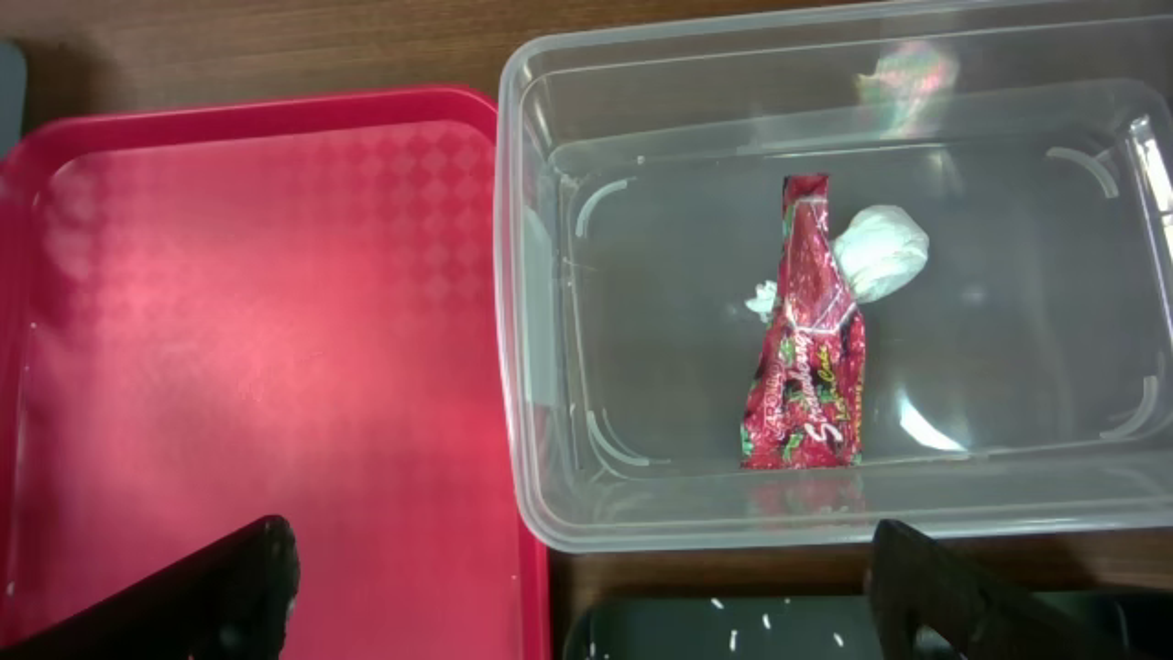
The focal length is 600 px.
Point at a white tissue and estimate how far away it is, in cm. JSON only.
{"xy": [882, 246], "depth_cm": 26.8}
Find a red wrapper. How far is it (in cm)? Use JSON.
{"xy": [803, 409], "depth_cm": 27.0}
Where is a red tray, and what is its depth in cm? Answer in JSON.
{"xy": [250, 376], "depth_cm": 31.2}
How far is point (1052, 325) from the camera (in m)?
0.291
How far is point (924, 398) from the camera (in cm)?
29.0
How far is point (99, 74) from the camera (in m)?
0.346
